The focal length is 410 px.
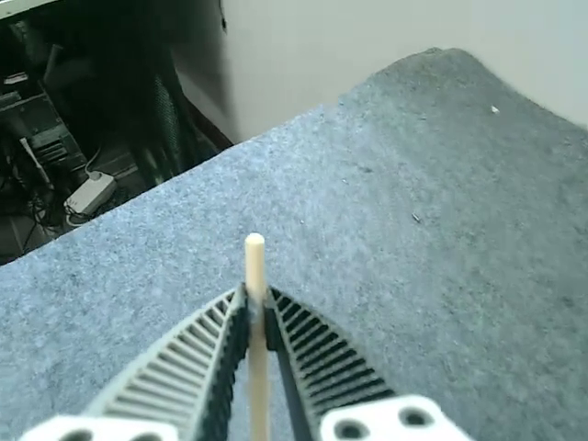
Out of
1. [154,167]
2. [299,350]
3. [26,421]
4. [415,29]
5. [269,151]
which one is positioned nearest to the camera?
[299,350]

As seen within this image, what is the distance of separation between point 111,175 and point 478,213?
1.305 m

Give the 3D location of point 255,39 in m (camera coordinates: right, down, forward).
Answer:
(-0.087, -0.432, 0.981)

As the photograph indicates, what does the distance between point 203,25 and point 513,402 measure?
113.7 centimetres

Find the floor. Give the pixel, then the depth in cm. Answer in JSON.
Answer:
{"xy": [127, 178], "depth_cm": 141.8}

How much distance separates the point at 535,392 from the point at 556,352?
0.129 feet

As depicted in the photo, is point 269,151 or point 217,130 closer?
point 269,151

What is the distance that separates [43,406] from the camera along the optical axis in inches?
11.88

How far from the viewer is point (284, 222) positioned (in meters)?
0.387

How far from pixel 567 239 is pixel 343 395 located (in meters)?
0.381

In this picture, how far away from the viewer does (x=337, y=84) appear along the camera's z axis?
2.738ft

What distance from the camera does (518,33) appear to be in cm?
52.9

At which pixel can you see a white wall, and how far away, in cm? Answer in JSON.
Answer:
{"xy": [349, 38], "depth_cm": 75.4}

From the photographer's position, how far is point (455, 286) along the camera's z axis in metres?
0.352

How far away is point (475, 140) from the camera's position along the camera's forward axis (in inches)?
18.13

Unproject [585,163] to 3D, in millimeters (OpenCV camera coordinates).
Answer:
(307, -63, 436)

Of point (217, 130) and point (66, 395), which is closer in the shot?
point (66, 395)

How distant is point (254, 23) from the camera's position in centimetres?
95.2

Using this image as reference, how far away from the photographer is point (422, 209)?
40.3cm
